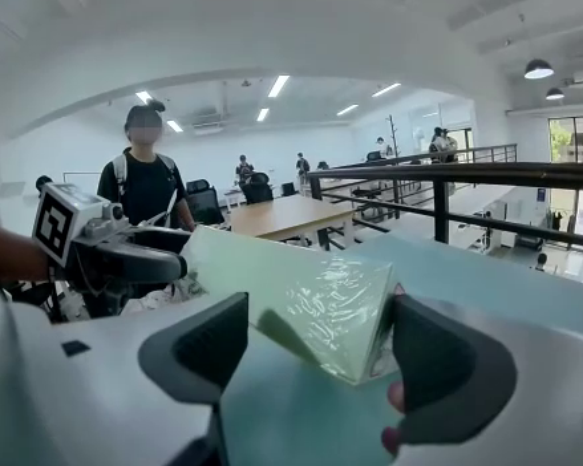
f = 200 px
**Question:** Please tell me the depth of pixel column 341, row 52 as seen from the camera. Use cm.
**Answer:** 177

**Question:** From where this photo was taken, how far away is pixel column 466, row 258 in cm?
**Answer:** 50

**Question:** Compute the depth of pixel column 485, row 202 in camera coordinates. Use cm.
**Answer:** 319

**Question:** Farther one, pixel column 262, row 233 or pixel column 262, row 202?
**Answer:** pixel column 262, row 202

**Question:** pixel column 242, row 23 or pixel column 363, row 254 nearer to camera
**Answer:** pixel column 363, row 254

**Question:** I want to know how far pixel column 466, row 258 is from pixel column 363, row 254. Use cm.
**Answer:** 35

**Question:** Estimate the real-world distance between pixel column 485, row 202 and pixel column 242, row 23. Use cm.
**Answer:** 541

**Question:** How far are pixel column 262, row 233 and pixel column 341, row 52 from each other in cm?
**Answer:** 237

